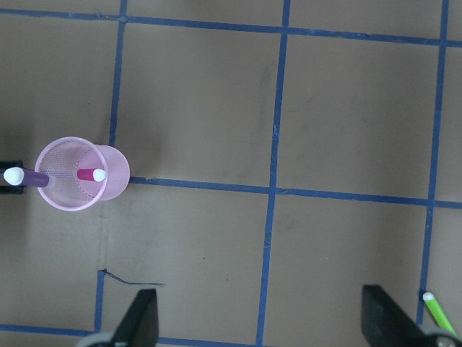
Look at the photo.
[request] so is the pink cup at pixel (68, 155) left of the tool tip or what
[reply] Yes
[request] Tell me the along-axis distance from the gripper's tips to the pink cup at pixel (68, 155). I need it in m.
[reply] 0.297 meters
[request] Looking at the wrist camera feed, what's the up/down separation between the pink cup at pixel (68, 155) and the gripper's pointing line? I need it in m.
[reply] Up by 0.056 meters
